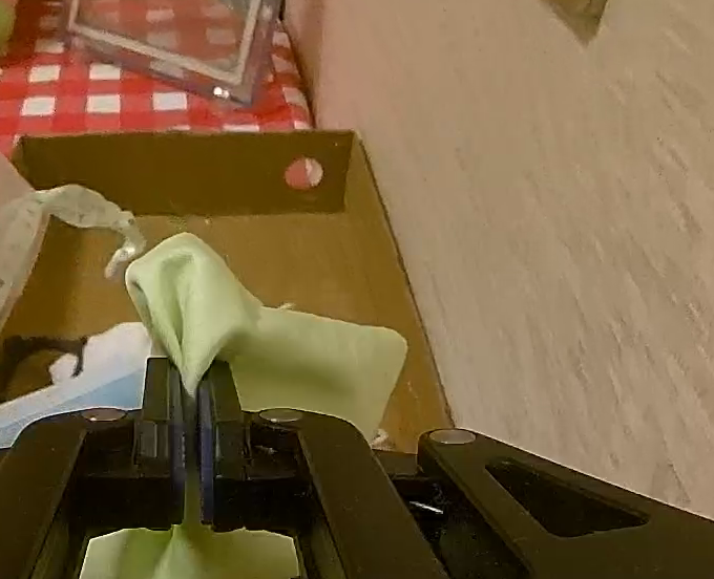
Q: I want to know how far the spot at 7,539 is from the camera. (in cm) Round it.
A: 6 cm
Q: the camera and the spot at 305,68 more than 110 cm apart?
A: no
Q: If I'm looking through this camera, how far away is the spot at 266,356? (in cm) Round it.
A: 15 cm
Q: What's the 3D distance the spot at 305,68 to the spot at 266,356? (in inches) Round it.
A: 23 in
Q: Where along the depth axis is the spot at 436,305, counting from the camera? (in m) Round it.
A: 0.36 m
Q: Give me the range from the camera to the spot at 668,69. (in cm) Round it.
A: 18 cm
